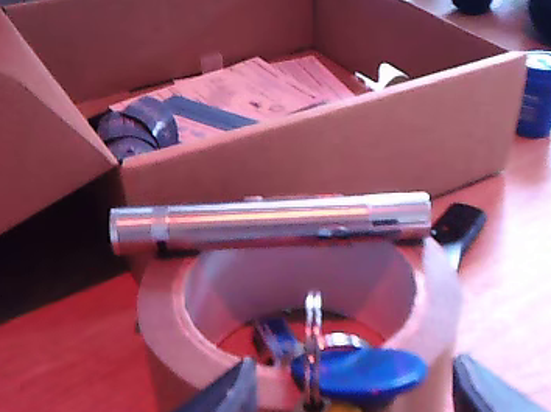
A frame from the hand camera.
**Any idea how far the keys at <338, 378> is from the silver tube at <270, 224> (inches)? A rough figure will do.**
3 in.

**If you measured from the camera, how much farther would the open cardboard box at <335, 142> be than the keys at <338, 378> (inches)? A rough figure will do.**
5 in.

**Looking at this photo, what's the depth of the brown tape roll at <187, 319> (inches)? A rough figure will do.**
9 in.

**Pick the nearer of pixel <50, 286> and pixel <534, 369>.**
Pixel <534, 369>.

